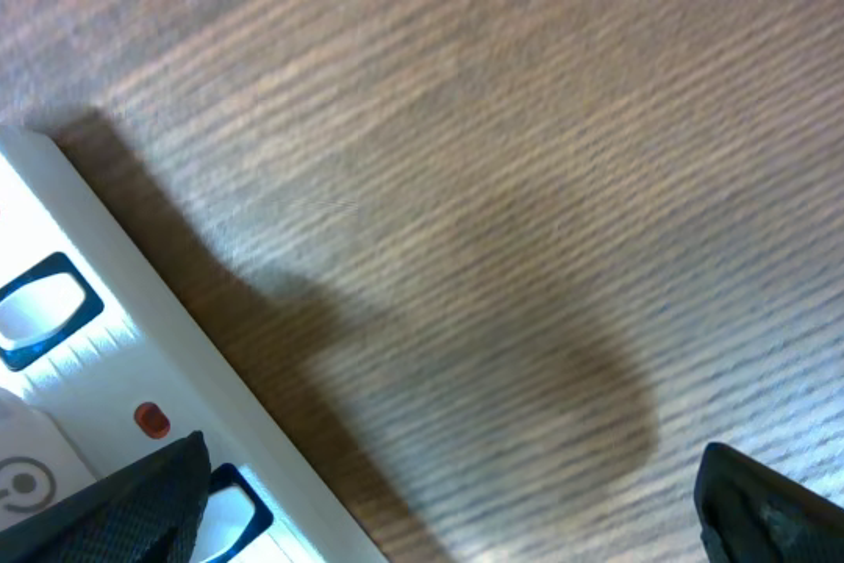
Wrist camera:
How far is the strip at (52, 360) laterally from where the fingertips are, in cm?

8.1 centimeters to the left.

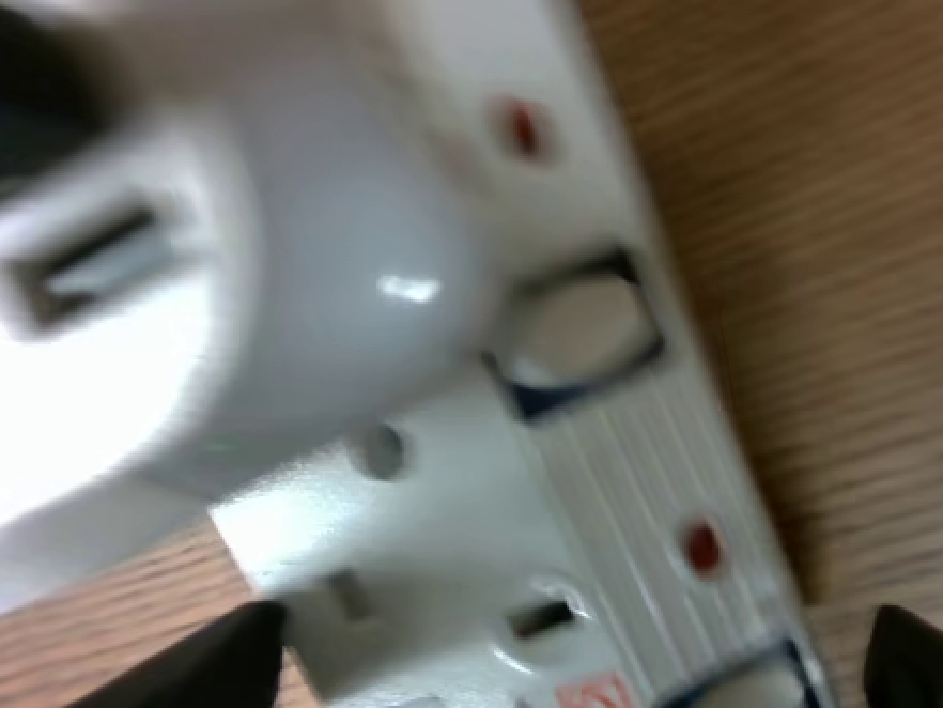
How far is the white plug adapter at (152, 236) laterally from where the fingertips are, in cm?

3.3 centimeters to the left.

